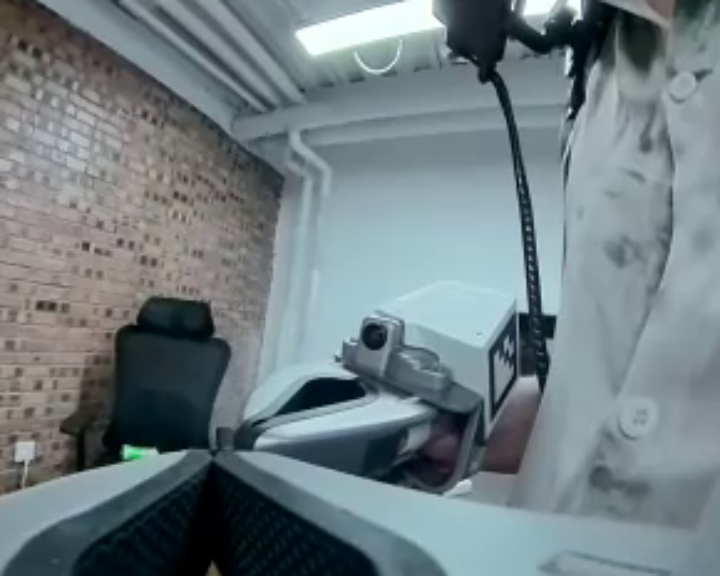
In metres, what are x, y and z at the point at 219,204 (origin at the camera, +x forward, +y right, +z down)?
(2.290, -0.877, -0.549)

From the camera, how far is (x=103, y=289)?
1427 millimetres

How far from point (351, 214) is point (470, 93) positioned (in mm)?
1154

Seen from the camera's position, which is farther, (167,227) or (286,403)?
(167,227)

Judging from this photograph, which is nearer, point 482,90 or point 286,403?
point 286,403

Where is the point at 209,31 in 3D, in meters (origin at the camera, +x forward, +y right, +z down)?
(1.508, -0.623, -1.266)

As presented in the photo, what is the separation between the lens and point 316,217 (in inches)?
108.92

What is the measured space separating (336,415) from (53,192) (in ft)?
5.142

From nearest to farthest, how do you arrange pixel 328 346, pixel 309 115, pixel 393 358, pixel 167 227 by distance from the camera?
pixel 393 358, pixel 167 227, pixel 309 115, pixel 328 346

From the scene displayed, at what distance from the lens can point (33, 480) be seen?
3.589 ft

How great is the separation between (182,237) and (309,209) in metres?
1.084

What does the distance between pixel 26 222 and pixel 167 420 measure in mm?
1003

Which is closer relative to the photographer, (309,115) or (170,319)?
(170,319)

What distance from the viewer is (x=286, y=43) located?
7.193ft

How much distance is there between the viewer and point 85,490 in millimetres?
71

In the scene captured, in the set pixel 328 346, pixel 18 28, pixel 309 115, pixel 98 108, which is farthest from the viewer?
pixel 328 346

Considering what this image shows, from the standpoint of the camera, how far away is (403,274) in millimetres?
2681

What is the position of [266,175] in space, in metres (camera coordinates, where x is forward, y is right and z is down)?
(2.895, -0.700, -0.911)

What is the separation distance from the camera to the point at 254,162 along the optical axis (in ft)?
8.823

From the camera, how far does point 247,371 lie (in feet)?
9.326

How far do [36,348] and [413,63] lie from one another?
279.7 centimetres

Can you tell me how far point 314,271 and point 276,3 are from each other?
1746 millimetres

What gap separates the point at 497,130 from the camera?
2646mm
